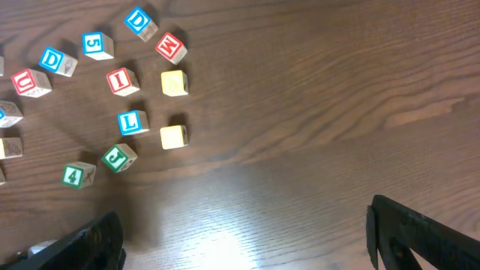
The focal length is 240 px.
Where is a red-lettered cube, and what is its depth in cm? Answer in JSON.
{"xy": [122, 79], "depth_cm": 34.8}
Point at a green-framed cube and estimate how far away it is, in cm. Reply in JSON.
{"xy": [118, 157], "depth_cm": 35.1}
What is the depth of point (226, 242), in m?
0.377
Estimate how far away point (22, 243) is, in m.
0.390
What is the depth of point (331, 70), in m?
0.367
